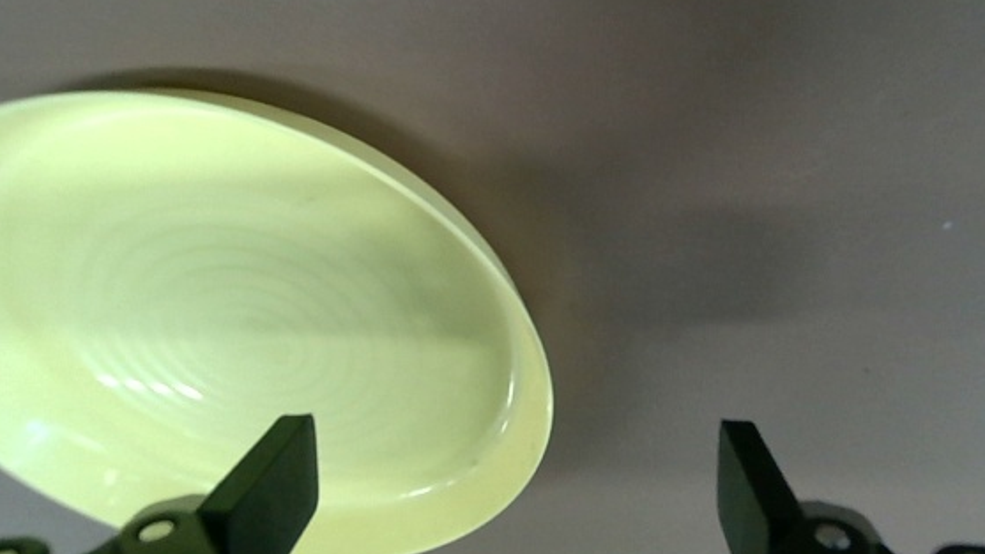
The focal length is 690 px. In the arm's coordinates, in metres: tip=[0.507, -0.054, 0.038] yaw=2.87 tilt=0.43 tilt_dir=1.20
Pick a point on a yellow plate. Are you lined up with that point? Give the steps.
Yellow plate: pixel (220, 266)
Where the gripper would land: (532, 344)
Offset right in the picture ≈ -0.089 m
Offset up in the picture ≈ 0.017 m
Picture right, in the arm's axes = (cos(yaw), sin(yaw)) = (cos(2.87), sin(2.87)) = (-0.963, 0.268)
Picture up, in the arm's axes = (-sin(yaw), cos(yaw)) = (-0.268, -0.963)
Move = offset right * picture right + offset up * picture up = -0.089 * (-0.963, 0.268) + 0.017 * (-0.268, -0.963) = (0.081, -0.040) m
Target = tip + move = (0.507, -0.054) + (0.081, -0.040) = (0.588, -0.094) m
Length of the move = sqrt(0.081^2 + (-0.040)^2) = 0.090 m
Lined up (within 0.02 m)? 0.090 >= 0.02, so no
